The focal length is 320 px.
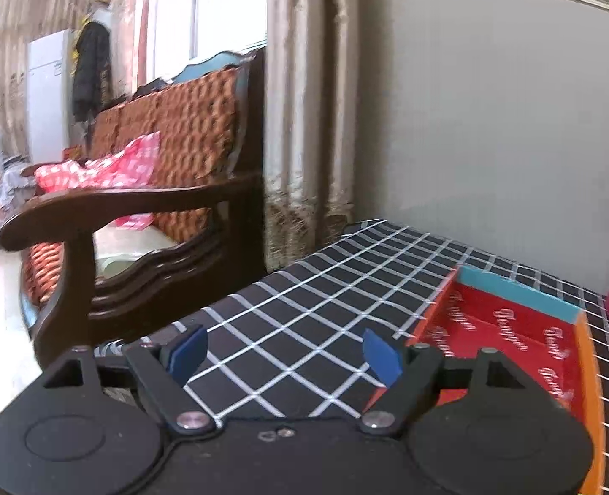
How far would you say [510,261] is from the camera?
0.468 m

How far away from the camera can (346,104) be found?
0.549 metres

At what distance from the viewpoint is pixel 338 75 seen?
52.7 centimetres

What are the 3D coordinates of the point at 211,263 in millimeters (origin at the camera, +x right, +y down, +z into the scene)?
(-206, 36, 678)

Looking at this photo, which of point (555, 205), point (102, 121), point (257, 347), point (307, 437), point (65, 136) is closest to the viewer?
point (307, 437)

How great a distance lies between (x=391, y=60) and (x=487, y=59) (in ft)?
0.654

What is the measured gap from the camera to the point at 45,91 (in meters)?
1.608

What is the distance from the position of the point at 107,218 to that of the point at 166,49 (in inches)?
48.48

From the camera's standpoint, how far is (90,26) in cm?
127.0

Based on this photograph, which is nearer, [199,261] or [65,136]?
[199,261]

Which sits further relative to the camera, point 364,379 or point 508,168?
point 508,168

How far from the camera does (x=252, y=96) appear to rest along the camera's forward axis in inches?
25.46

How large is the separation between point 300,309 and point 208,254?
42.1cm

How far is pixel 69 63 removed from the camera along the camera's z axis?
1618 mm

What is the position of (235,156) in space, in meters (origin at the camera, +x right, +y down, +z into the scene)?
(-0.154, -0.206, 0.681)

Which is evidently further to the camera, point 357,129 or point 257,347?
point 357,129

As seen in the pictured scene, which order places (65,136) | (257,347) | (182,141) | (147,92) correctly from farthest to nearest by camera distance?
(65,136) > (147,92) > (182,141) > (257,347)

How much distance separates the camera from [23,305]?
48.5cm

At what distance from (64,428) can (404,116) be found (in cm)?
64.5

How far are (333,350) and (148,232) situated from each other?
678 millimetres

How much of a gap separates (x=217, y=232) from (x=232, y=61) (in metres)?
0.457

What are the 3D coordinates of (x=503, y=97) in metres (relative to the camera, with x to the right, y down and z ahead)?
(0.350, -0.263, 0.422)

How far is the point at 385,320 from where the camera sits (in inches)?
12.37
